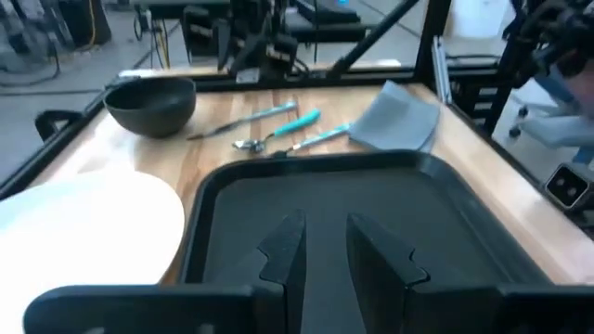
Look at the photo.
**Question:** I'd like the distance from the camera to the spot at (x=85, y=43).
**Answer:** 3544 millimeters.

**Question:** Quick one: how much further out is the spot at (x=438, y=144) than the spot at (x=23, y=269)?
**Answer:** 188 millimeters.

**Question:** I want to know how far the spot at (x=13, y=179) is from the camera.
**Answer:** 444 millimeters.

**Question:** what depth is the spot at (x=445, y=112) at
**Answer:** 614 millimeters.

**Question:** Depth reading at the spot at (x=45, y=143)?
**Answer:** 520 millimeters.

**Question:** Could you work out the distance between the spot at (x=85, y=43) and the spot at (x=445, y=112)?
**Answer:** 4319 millimeters.

**Question:** What's the distance to the spot at (x=149, y=272) from the camera position?
**Answer:** 326 millimeters.

